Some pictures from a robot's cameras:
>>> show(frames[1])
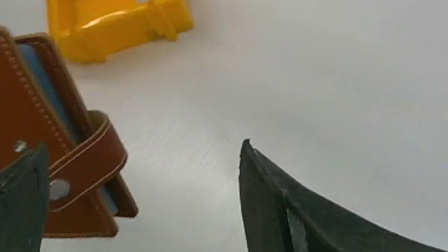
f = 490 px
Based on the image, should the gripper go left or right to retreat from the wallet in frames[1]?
right

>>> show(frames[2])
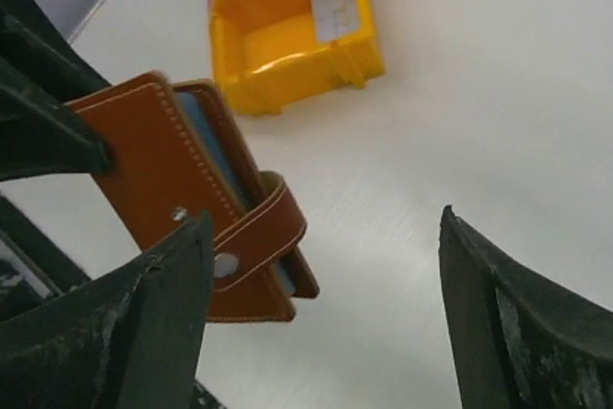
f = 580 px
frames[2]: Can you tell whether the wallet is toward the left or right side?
left

